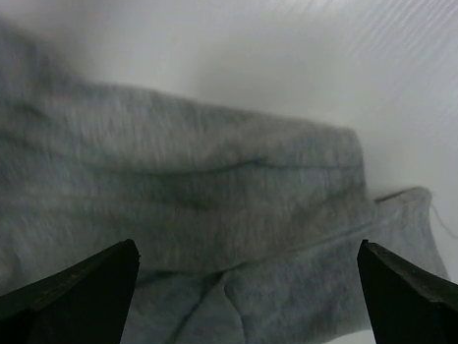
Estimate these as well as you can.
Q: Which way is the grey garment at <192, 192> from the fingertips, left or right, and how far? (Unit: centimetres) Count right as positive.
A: -2.7
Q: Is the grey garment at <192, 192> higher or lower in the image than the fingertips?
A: Higher.
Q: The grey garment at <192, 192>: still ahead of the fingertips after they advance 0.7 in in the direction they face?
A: Yes.
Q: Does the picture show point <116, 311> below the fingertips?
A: Yes.
